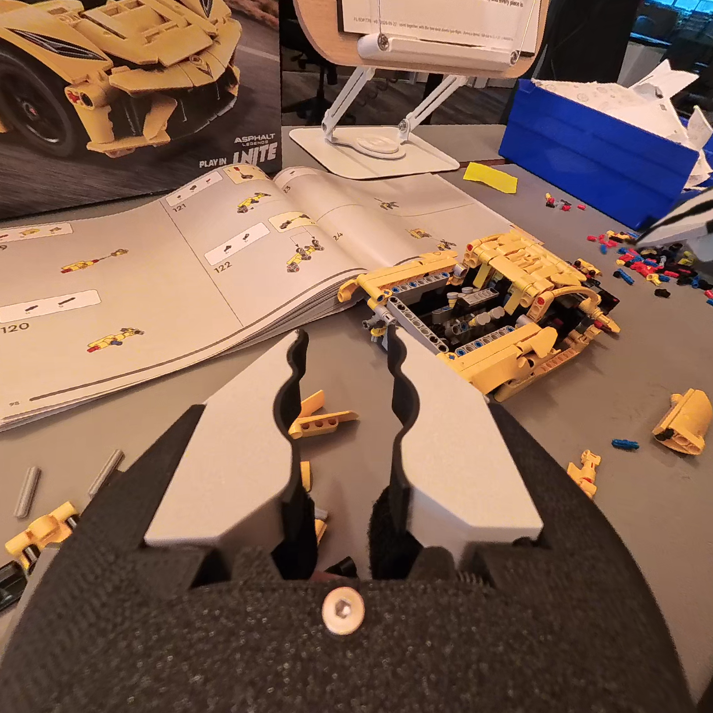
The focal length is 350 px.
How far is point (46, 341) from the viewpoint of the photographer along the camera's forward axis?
21.3 centimetres

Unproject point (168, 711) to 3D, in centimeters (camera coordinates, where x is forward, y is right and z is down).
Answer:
(4.0, -2.2, 4.1)

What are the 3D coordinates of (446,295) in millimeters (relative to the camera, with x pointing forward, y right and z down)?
(280, 71, -48)

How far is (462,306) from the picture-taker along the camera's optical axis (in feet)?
0.786

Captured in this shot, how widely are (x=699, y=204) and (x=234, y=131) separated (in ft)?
1.706

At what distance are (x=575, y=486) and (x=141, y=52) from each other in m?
0.398

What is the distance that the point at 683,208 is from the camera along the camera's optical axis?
16.59 inches

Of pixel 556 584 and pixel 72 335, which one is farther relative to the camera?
pixel 72 335

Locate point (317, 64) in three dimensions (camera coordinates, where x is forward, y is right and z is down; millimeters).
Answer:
(2130, -230, -1727)

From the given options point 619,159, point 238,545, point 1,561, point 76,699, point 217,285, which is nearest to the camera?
point 76,699

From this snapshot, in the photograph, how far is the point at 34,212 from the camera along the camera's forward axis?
0.293 metres

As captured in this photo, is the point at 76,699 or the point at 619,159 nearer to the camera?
the point at 76,699

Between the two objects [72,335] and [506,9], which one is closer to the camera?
[72,335]

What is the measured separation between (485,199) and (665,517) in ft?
1.352

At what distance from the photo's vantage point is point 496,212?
464mm

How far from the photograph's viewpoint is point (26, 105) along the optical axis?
25.5 centimetres

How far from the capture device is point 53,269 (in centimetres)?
25.5

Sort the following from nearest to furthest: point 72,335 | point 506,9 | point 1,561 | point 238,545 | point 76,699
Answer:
point 76,699, point 238,545, point 1,561, point 72,335, point 506,9

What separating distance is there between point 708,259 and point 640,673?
55.2 cm

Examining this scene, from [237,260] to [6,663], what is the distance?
0.846 feet

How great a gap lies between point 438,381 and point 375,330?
14.7 cm

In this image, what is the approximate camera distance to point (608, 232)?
0.472 m

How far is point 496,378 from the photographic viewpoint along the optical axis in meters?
0.205
